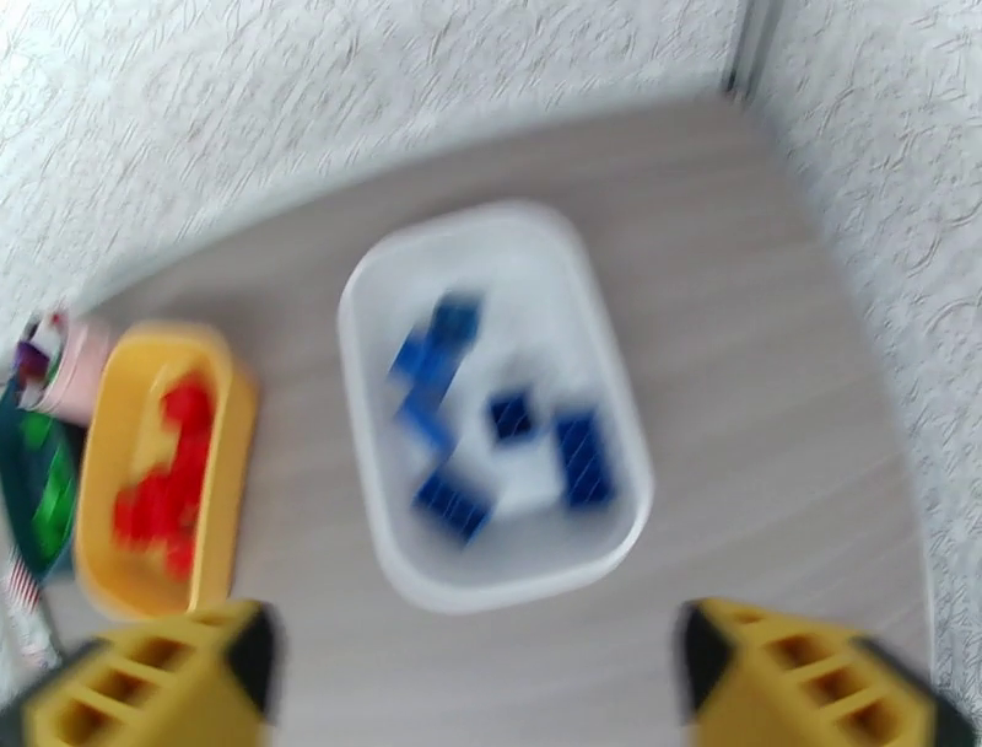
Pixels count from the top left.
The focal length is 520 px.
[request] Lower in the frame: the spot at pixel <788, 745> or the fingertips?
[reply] In the frame, the spot at pixel <788, 745> appears lower than the fingertips.
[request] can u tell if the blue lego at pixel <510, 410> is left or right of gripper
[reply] Right, judging by the image.
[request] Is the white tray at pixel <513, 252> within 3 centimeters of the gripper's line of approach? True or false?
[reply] True.
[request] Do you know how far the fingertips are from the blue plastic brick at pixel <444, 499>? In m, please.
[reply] I'd put it at 0.25 meters.
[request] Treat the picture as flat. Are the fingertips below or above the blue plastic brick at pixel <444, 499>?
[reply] The fingertips appear below the blue plastic brick at pixel <444, 499> in the picture.
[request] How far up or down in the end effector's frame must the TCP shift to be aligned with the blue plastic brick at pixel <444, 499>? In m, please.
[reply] It's 0.14 meters down in the gripper's frame.
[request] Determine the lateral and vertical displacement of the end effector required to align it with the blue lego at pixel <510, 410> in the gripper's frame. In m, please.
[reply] Move 0.01 meters right and 0.08 meters down.
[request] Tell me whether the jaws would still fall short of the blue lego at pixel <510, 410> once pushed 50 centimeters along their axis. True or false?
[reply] False.
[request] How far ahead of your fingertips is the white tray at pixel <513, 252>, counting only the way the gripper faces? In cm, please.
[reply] Approximately 32 centimeters.
